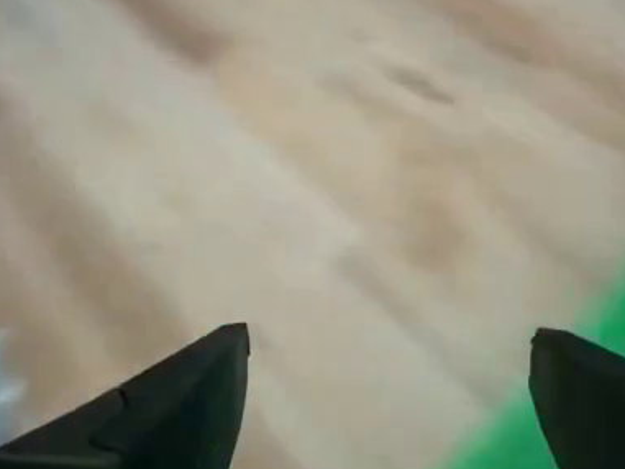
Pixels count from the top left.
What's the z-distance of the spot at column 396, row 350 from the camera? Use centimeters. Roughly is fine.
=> The depth is 23 cm.
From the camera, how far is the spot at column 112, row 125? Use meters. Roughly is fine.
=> I'd say 0.32 m.
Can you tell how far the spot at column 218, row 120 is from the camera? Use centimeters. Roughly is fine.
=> 31 cm.
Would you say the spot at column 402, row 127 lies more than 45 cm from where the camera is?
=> no
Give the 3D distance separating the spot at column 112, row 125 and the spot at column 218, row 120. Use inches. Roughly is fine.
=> Close to 3 in.
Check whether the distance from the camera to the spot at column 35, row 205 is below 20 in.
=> yes
